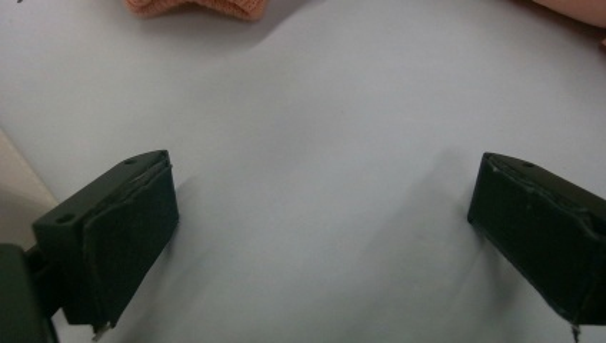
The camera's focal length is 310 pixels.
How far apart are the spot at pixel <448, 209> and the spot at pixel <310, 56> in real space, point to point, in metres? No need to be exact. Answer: 0.08 metres
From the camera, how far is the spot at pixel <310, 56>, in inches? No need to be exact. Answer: 5 inches
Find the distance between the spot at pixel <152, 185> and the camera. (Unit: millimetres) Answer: 74 millimetres
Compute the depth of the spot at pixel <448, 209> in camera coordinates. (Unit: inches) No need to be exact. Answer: 4 inches
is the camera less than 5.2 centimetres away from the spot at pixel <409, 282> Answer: no
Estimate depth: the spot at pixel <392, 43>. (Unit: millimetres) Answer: 128 millimetres
